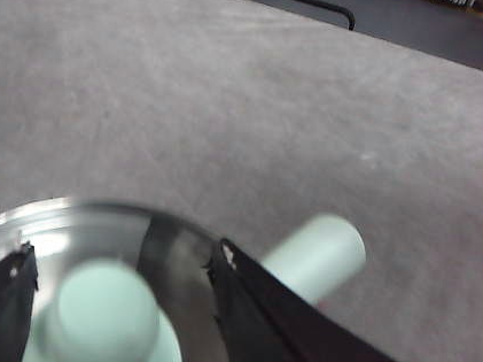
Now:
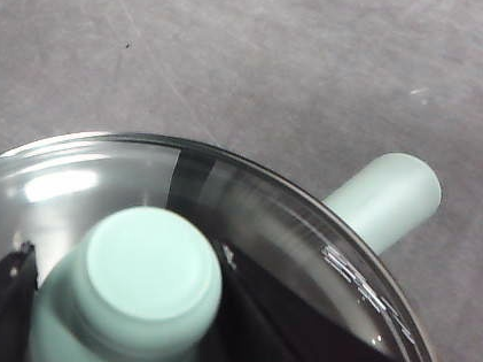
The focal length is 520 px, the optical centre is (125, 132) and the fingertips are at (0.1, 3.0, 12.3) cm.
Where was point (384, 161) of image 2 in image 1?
[317, 224]
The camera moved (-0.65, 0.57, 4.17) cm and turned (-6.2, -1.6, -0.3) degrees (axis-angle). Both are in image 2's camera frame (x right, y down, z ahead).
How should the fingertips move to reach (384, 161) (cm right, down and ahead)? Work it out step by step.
In image 1: (317, 224)
Lens distortion: small
Without the rotation = (317, 224) rotated by (6.2, 1.6, 0.3) degrees = (331, 169)
Disparity in x = 331 − 384 = -53 px
Pixels from centre = 331 − 125 = 206 px
Depth = (focal length × move right − pixels from centre × move ahead) ÷ disparity = (520 × (-0.65) − 206 × 4.17) ÷ (-53) = (-338 − 859.02) ÷ (-53) = -1197.02 ÷ (-53) = 22.6 cm
Right of the camera = (x − centre x) × depth ÷ focal length = (384 − 125) × 22.6 ÷ 520 = 11.3 cm
Down from the camera = (y − centre y) × depth ÷ focal length = (161 − 132) × 22.6 ÷ 520 = 1.3 cm
Offset = (right, down, depth) − fingertips = (11.3, 1.3, 22.6) − (0.1, 3.0, 12.3) = (11.2, -1.7, 10.3) cm
Would the fingertips close on that exact spot? no
